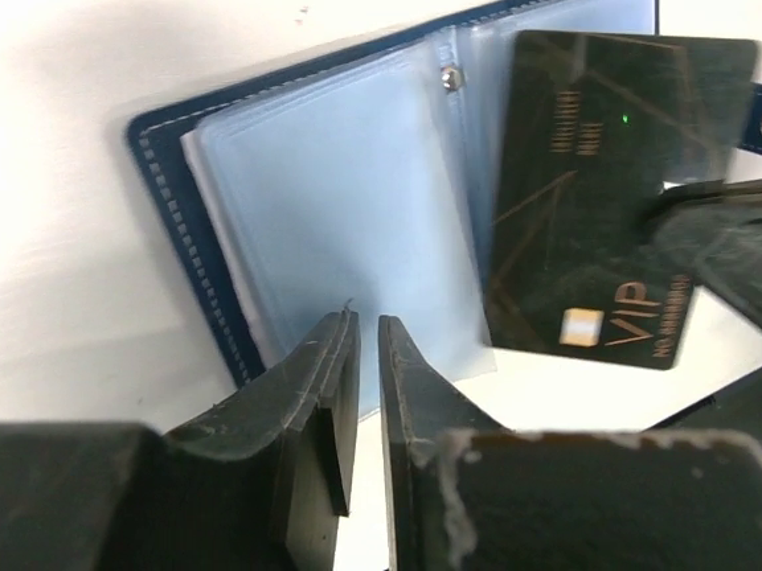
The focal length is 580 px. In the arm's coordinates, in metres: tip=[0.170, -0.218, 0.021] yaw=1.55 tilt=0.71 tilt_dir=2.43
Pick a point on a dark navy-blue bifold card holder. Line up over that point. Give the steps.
Dark navy-blue bifold card holder: pixel (320, 168)
Going straight down, the gripper lands at: (354, 312)
Offset right in the picture ≈ -0.009 m
Offset up in the picture ≈ 0.041 m
Picture right, in the arm's axes = (cos(yaw), sin(yaw)) = (cos(1.55), sin(1.55)) = (0.021, 1.000)
Picture up, in the arm's axes = (-sin(yaw), cos(yaw)) = (-1.000, 0.021)
Move = offset right × picture right + offset up × picture up = -0.009 × (0.021, 1.000) + 0.041 × (-1.000, 0.021) = (-0.041, -0.008) m
New position = tip + move = (0.170, -0.218) + (-0.041, -0.008) = (0.129, -0.226) m
Distance to move = √((-0.041)² + (-0.008)²) = 0.042 m
Lined up already (within 0.02 m)? 0.042 ≥ 0.02, so no
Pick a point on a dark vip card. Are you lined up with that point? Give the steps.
Dark vip card: pixel (627, 102)
Going straight down, the gripper lands at: (354, 312)
Offset right in the picture ≈ 0.057 m
Offset up in the picture ≈ 0.056 m
Picture right, in the arm's axes = (cos(yaw), sin(yaw)) = (cos(1.55), sin(1.55)) = (0.021, 1.000)
Picture up, in the arm's axes = (-sin(yaw), cos(yaw)) = (-1.000, 0.021)
Move = offset right × picture right + offset up × picture up = 0.057 × (0.021, 1.000) + 0.056 × (-1.000, 0.021) = (-0.055, 0.058) m
New position = tip + move = (0.170, -0.218) + (-0.055, 0.058) = (0.115, -0.160) m
Distance to move = √((-0.055)² + 0.058²) = 0.080 m
Lined up (within 0.02 m)? 0.080 ≥ 0.02, so no
